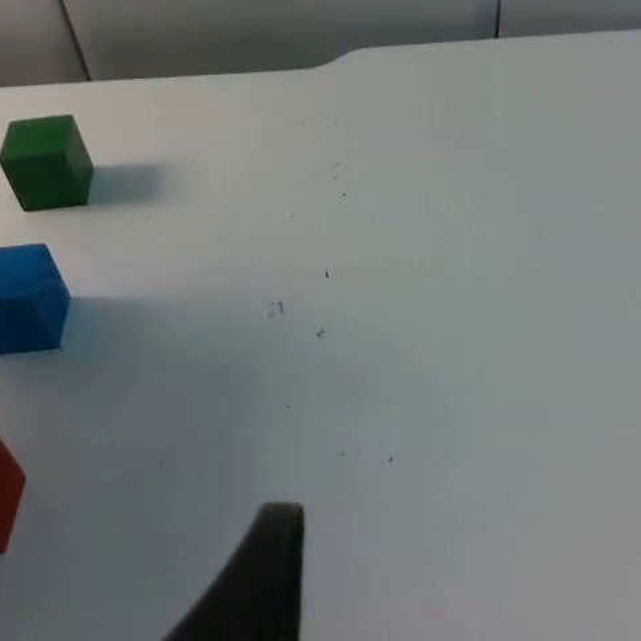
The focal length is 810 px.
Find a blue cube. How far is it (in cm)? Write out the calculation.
Location: (11, 297)
Edges: (4, 247), (16, 351)
Apparent size = √((16 − 4)² + (351 − 247)²) = 105 px
Real size ≈ 6.9 cm
Distance = focal length × real size / apparent size = 810 × 6.9 / 105 = 53.2 cm
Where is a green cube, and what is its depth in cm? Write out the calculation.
Location: (44, 159)
Edges: (40, 118), (51, 208)
Apparent size = √((51 − 40)² + (208 − 118)²) = 91 px
Real size ≈ 6.8 cm
Distance = focal length × real size / apparent size = 810 × 6.8 / 91 = 60.5 cm
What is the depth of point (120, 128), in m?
0.70
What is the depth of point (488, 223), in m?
0.58
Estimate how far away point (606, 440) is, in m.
0.46
